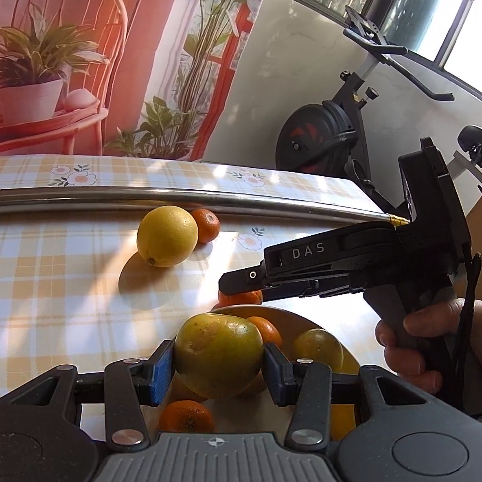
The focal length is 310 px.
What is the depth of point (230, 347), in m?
0.125
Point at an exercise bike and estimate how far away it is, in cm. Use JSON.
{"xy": [320, 138], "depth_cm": 116.4}
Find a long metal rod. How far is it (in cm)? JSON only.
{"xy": [29, 199], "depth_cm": 26.3}
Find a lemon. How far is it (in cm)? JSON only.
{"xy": [167, 234], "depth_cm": 25.6}
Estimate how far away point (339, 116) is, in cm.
106.0
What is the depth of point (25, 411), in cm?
6.2
